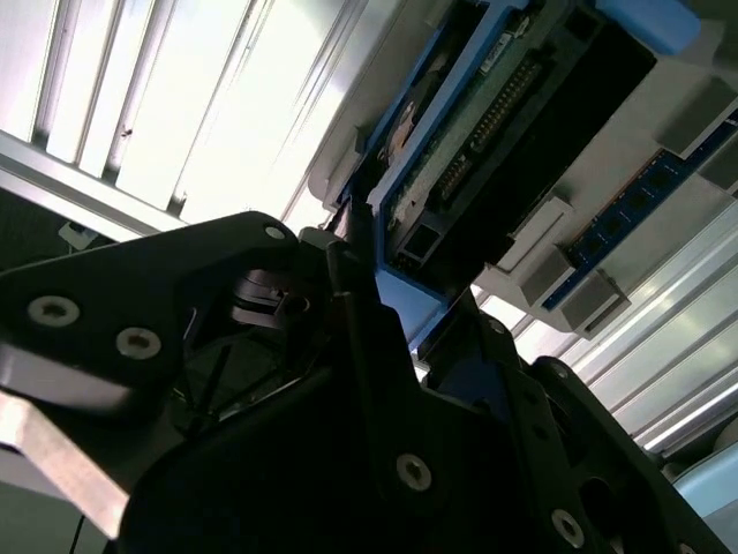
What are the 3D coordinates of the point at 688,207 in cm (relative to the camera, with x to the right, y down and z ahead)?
(18.9, -3.9, 26.6)

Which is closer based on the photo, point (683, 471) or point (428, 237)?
point (428, 237)

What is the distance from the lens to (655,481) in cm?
9.4

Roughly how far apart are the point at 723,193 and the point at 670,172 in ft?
0.165

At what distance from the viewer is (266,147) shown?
0.260 metres

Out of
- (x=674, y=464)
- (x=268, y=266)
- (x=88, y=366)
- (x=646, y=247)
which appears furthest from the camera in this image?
(x=674, y=464)

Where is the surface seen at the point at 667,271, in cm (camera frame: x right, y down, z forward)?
(19.5, -0.1, 29.5)

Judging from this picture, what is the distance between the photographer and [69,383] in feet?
0.203

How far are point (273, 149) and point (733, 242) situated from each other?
0.948 feet

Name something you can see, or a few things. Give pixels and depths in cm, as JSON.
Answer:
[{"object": "disk", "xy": [461, 161], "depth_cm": 11.3}]

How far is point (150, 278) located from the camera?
8.1 cm

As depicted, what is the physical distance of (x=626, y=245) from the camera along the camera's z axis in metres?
0.278

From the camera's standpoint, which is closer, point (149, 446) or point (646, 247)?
point (149, 446)

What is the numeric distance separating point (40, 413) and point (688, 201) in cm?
31.4

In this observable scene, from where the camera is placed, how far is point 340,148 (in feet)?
0.838

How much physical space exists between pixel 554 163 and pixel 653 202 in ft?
0.594

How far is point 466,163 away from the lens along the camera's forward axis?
0.366 feet

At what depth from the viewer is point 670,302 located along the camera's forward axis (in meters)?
0.309
